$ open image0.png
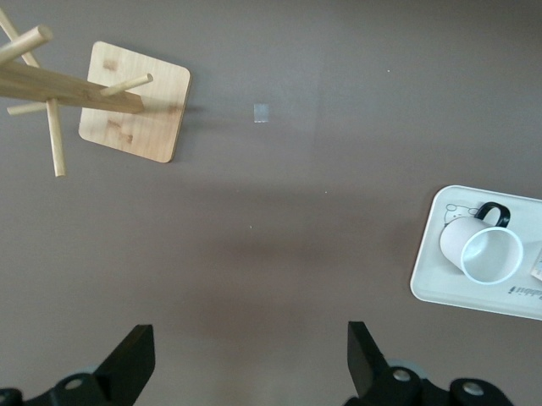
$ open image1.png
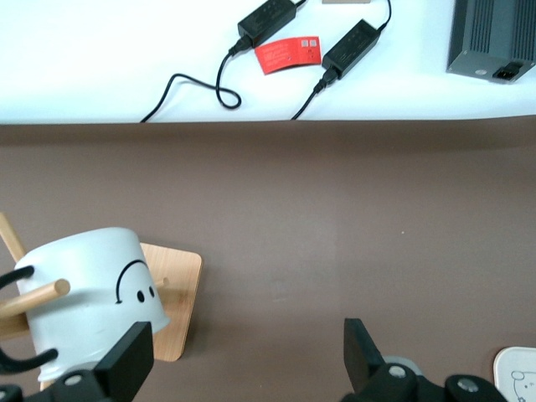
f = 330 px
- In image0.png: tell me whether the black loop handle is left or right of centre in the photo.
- Right.
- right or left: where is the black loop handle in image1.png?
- Left.
